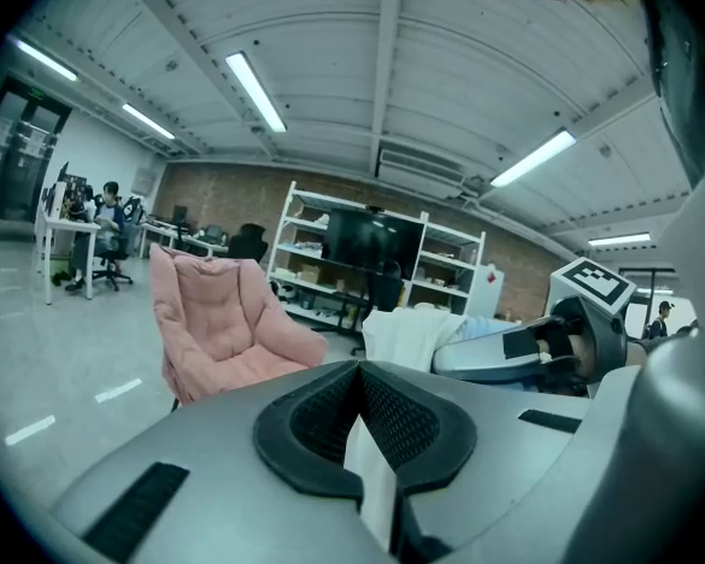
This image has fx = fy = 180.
What's the camera's distance to the chair at <223, 321>? Tell me briefly.
=> 0.80 m, roughly.
The spot at <252, 204> and the spot at <270, 274>: which one is nearer to the camera? Tell me briefly.
=> The nearer one is the spot at <270, 274>.
Estimate the camera's range to the spot at <464, 192>. Tell me briefly.
=> Roughly 2.50 m from the viewpoint.
